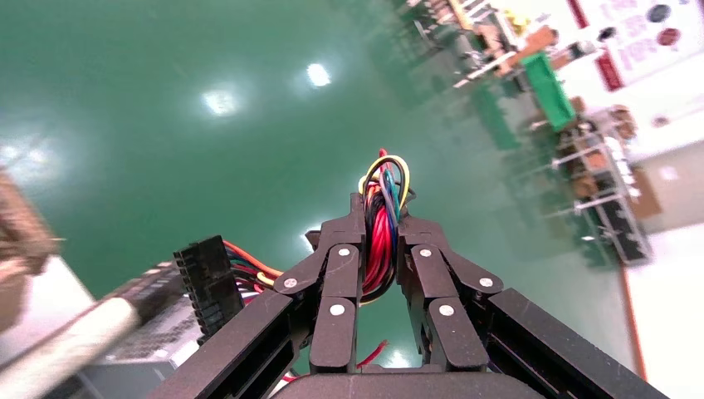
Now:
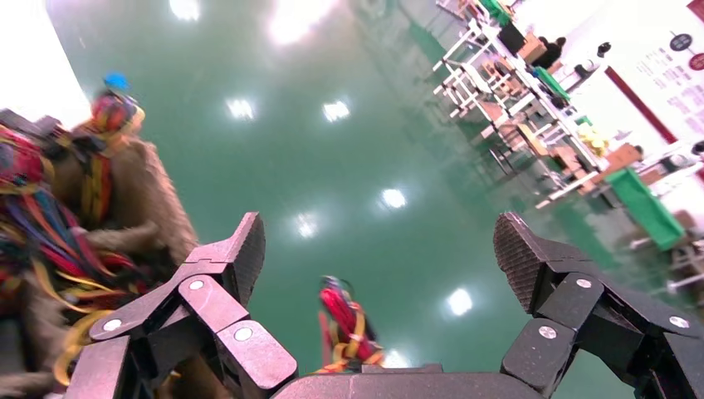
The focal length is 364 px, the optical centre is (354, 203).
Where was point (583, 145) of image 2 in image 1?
[506, 21]
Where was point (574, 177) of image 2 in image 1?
[494, 57]
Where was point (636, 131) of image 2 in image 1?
[555, 14]
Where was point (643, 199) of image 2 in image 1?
[549, 83]
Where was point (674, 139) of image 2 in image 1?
[586, 24]
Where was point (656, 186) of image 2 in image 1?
[562, 71]
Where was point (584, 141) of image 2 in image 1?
[507, 17]
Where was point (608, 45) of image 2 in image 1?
out of view
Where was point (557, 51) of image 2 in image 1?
out of view
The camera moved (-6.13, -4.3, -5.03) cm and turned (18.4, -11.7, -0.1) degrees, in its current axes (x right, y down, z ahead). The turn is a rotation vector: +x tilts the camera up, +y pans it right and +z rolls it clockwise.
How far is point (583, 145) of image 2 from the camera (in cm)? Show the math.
Match in image 1: (506, 21)
Lens distortion: small
Without the rotation = (506, 21) rotated by (-18.4, 11.7, 0.1) degrees = (581, 140)
Disparity in y = 140 - 145 = -5 px, too small to triangulate
Estimated depth ~ 335.6 cm
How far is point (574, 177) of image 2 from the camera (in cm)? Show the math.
Match in image 1: (494, 57)
Lens distortion: small
Without the rotation = (494, 57) rotated by (-18.4, 11.7, 0.1) degrees = (574, 174)
Disparity in y = 174 - 177 = -3 px, too small to triangulate
Estimated depth ~ 448.6 cm
